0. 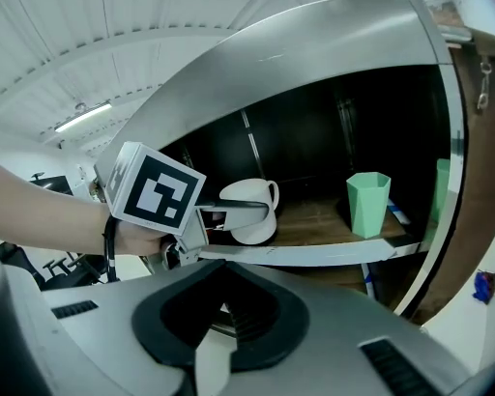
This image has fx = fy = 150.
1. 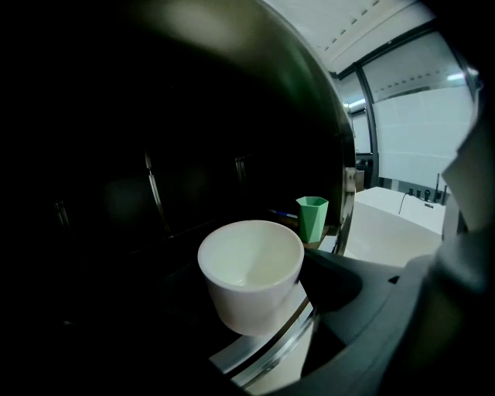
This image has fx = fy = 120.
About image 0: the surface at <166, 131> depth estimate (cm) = 16.6
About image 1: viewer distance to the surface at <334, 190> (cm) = 26.2
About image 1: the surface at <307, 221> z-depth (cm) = 22.5
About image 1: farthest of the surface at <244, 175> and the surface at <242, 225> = surface at <244, 175>
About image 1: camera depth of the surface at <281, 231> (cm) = 9.7
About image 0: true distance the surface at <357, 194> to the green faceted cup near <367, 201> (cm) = 1.9
